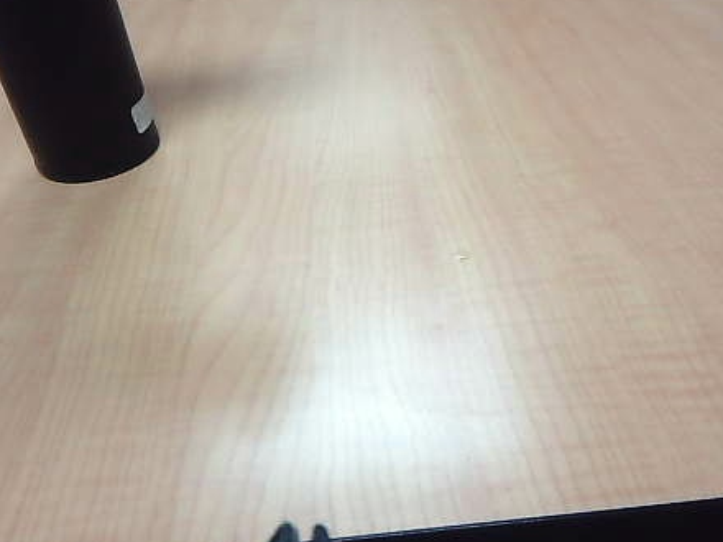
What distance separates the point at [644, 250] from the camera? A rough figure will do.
approximately 30cm
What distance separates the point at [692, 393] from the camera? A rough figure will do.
approximately 24cm
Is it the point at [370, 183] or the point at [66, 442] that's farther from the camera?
the point at [370, 183]
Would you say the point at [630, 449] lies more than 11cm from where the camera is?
yes
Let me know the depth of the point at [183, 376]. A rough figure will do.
approximately 27cm
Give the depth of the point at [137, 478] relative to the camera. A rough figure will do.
approximately 24cm
